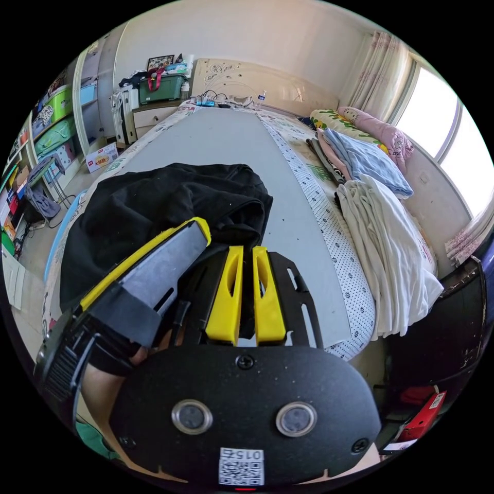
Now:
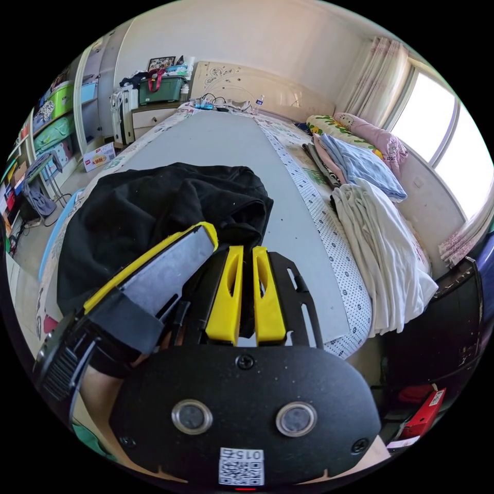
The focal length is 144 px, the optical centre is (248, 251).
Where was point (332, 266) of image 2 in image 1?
[335, 267]
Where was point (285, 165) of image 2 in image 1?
[288, 161]
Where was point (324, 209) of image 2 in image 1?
[328, 207]
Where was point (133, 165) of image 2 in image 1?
[132, 167]
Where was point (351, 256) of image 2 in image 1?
[356, 256]
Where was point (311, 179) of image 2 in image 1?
[314, 175]
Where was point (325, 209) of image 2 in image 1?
[330, 207]
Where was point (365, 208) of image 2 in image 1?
[371, 206]
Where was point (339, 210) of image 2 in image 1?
[343, 207]
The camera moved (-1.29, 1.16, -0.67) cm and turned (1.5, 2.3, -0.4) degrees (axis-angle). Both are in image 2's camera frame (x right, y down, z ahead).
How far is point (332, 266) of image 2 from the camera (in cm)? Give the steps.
Match in image 1: (335, 267)
Lens distortion: too large to triangulate
Depth by eye: about 32.3 cm
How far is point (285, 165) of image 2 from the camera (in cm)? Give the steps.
Match in image 1: (288, 161)
Lens distortion: too large to triangulate
Depth by eye: about 57.9 cm
